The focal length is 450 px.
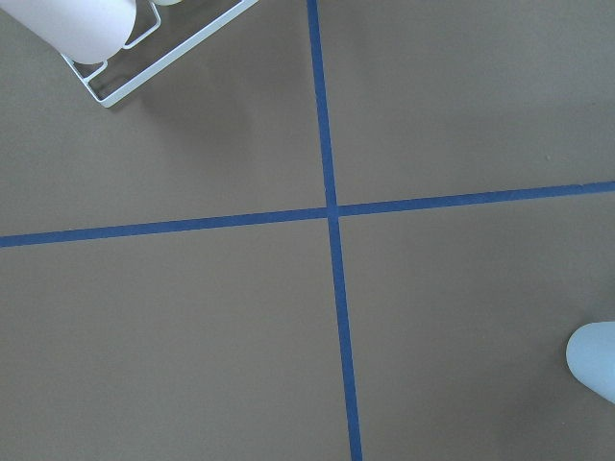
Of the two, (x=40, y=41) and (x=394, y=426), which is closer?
(x=394, y=426)

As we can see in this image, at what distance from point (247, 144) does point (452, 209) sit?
0.200 m

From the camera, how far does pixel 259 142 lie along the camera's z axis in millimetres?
420

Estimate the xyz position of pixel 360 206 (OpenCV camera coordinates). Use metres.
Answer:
(0.049, -0.024, 0.414)

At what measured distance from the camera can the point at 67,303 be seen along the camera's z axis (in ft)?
1.332

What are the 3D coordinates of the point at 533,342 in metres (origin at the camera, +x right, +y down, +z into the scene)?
(0.203, 0.098, 0.400)

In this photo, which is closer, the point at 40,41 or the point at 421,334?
the point at 421,334

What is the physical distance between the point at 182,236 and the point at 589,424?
40.2 centimetres

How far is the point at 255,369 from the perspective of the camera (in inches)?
15.73

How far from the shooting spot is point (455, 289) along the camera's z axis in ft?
1.331

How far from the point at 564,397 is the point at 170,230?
0.385m

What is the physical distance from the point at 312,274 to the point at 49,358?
9.80 inches

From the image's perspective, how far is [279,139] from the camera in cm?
42.0

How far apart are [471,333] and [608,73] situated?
283 millimetres

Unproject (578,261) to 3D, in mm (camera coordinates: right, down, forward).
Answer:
(247, 26, 407)

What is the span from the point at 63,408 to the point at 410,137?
400 millimetres

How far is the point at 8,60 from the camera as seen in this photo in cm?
42.9

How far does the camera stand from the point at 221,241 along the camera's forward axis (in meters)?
0.411

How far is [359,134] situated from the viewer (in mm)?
420

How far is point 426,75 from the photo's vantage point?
16.76 inches
